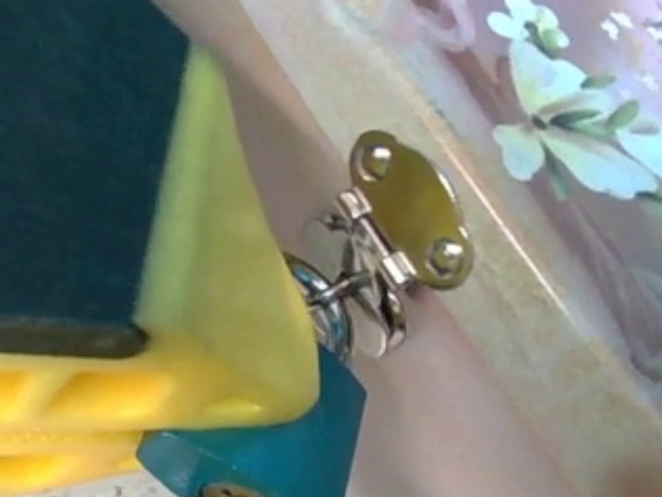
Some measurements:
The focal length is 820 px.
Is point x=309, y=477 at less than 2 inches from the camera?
no
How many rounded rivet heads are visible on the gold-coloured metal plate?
There are two rivet heads on the plate.
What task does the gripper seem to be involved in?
Handling a lock on a box's latch
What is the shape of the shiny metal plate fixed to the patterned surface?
Roughly oval with rounded ends
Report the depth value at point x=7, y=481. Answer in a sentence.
Point x=7, y=481 sits about 3.5 inches away.
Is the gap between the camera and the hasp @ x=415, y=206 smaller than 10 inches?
yes
